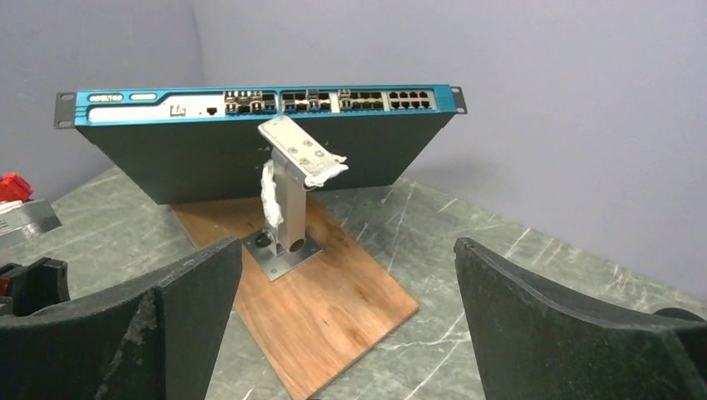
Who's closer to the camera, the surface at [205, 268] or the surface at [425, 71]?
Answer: The surface at [205, 268].
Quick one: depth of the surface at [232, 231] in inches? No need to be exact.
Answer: 24 inches.
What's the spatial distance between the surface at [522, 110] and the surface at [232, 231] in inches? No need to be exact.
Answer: 21 inches.
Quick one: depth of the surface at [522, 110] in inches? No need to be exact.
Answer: 23 inches.
